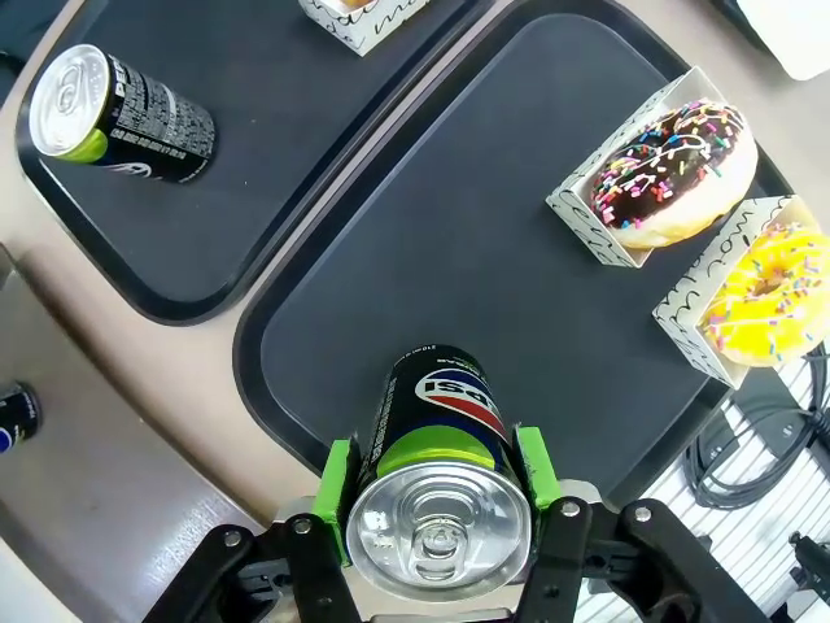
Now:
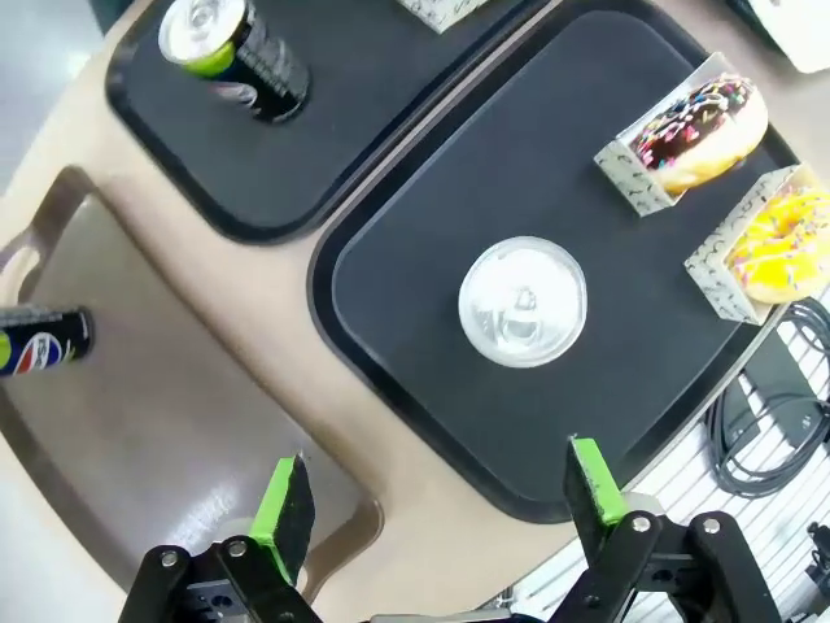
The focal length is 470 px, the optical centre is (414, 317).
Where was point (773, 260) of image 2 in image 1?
[754, 325]
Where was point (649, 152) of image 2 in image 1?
[609, 208]
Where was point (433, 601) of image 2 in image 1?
out of view
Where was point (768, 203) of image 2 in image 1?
[751, 246]
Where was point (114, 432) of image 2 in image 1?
[75, 503]
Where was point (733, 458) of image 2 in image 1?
[710, 475]
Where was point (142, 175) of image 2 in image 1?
[60, 244]
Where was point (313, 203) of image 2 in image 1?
[232, 272]
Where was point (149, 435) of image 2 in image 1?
[107, 507]
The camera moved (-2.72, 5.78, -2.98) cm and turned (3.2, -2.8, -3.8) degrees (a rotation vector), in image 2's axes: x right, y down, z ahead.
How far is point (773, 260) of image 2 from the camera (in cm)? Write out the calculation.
Same point in image 1: (754, 325)
Lens distortion: too large to triangulate
Estimated depth ≈ 21.2 cm
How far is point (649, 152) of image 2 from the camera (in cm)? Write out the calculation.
Same point in image 1: (609, 208)
Lens distortion: too large to triangulate
Estimated depth ≈ 22.4 cm
